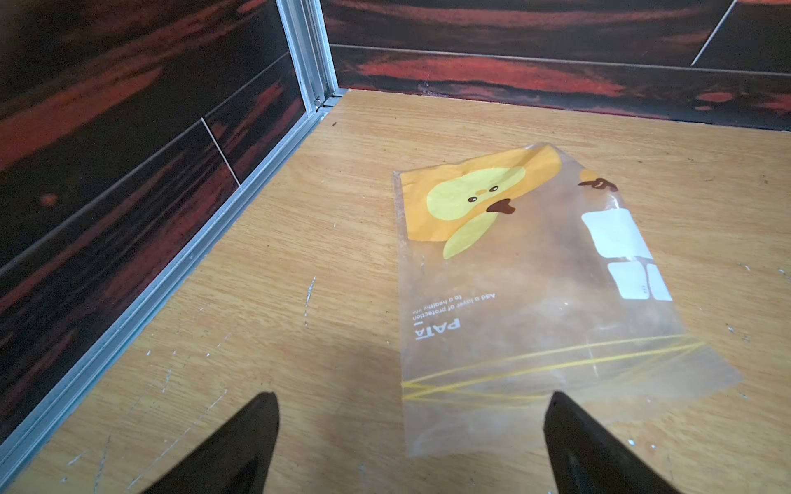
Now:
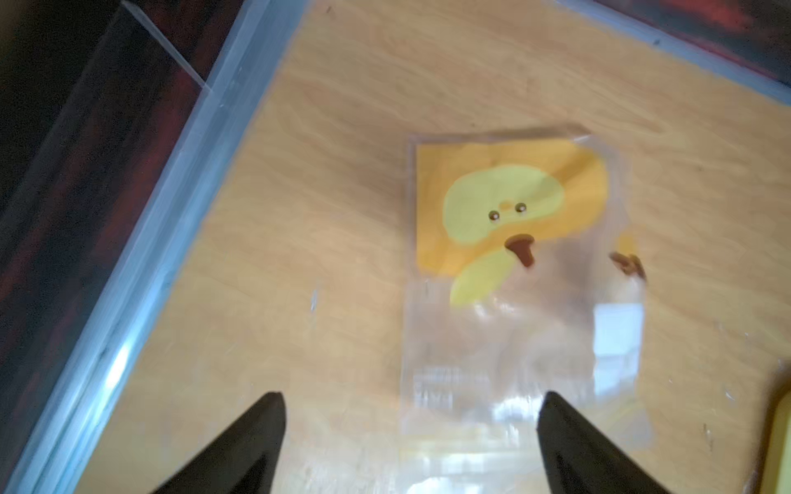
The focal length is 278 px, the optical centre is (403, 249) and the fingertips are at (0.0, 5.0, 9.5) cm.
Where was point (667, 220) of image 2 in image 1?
[633, 194]
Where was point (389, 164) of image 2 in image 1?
[380, 189]
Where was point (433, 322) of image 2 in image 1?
[429, 276]
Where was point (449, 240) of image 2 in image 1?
[437, 219]
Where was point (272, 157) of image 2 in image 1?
[282, 197]
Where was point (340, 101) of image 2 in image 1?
[339, 162]
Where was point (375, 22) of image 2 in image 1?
[365, 124]
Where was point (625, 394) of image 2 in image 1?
[673, 330]
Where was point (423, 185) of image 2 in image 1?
[408, 192]
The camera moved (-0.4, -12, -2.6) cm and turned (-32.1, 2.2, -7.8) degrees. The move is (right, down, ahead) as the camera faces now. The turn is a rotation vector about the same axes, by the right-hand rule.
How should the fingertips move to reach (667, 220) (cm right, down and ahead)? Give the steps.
Same point in image 1: (633, 194)
Lens distortion: small
Without the rotation = (633, 194) rotated by (32.1, -2.2, 7.8) degrees = (696, 41)
Shift in y = 41 - 220 = -179 px
Pixels from centre = 41 - 249 = -208 px
Depth = (focal length × move down - pixels from centre × move ahead) / shift = (278 × (-12) - (-208) × (-2.6)) / (-179) = (-3336 - 540.8) / (-179) = -3876.8 / (-179) = 21.7 cm
Right of the camera ≈ 20.7 cm
Down from the camera ≈ -2.1 cm
From the fingertips = (right, down, depth) - fingertips = (20.7, -2.1, 21.7) - (0.0, 5.0, 9.5) = (20.7, -7.1, 12.2) cm
Would closing now pinch that exact spot? no
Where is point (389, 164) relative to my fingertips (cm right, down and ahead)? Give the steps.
Same point in image 1: (380, 189)
Lens distortion: small
Without the rotation = (380, 189) rotated by (32.1, -2.2, 7.8) degrees = (383, -27)
Shift in y = -27 - 164 = -191 px
Pixels from centre = -27 - 249 = -276 px
Depth = (focal length × move down - pixels from centre × move ahead) / shift = (278 × (-12) - (-276) × (-2.6)) / (-191) = (-3336 - 717.6) / (-191) = -4053.6 / (-191) = 21.2 cm
Right of the camera ≈ -1.0 cm
Down from the camera ≈ -6.1 cm
From the fingertips = (right, down, depth) - fingertips = (-1.0, -6.1, 21.2) - (0.0, 5.0, 9.5) = (-1.0, -11.1, 11.7) cm
Would closing now pinch that exact spot? no
